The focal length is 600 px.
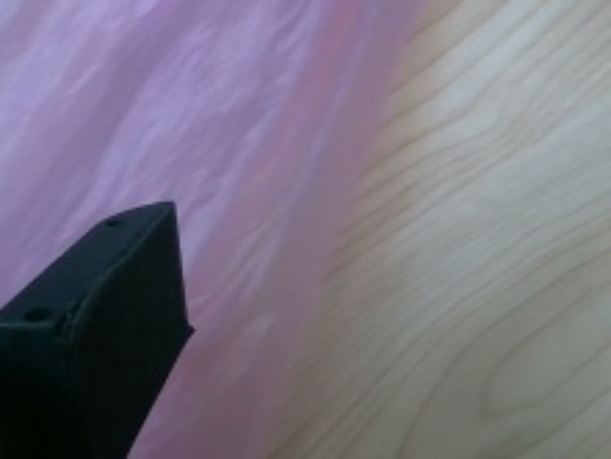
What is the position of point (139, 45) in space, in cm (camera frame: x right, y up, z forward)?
(-5.5, 6.2, 20.6)

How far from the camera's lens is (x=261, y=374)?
148 millimetres

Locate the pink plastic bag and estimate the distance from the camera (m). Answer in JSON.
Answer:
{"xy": [89, 106], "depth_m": 0.200}

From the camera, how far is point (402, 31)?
0.18 meters

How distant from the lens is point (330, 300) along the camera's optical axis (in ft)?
0.50

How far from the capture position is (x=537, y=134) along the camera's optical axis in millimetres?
155

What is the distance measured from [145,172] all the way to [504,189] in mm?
104

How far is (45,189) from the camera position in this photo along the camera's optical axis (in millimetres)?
191

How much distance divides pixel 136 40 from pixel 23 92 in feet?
0.14

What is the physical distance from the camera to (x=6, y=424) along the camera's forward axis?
69mm

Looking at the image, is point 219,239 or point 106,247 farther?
point 219,239

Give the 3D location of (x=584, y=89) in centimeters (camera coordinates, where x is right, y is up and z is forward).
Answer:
(7.6, 3.8, 15.6)

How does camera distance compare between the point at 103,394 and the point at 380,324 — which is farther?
the point at 380,324

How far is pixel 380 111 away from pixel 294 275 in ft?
0.17

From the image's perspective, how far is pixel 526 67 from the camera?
0.538 ft

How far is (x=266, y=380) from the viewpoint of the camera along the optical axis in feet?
0.48

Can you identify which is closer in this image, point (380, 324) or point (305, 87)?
point (380, 324)

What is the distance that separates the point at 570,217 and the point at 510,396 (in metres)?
0.05
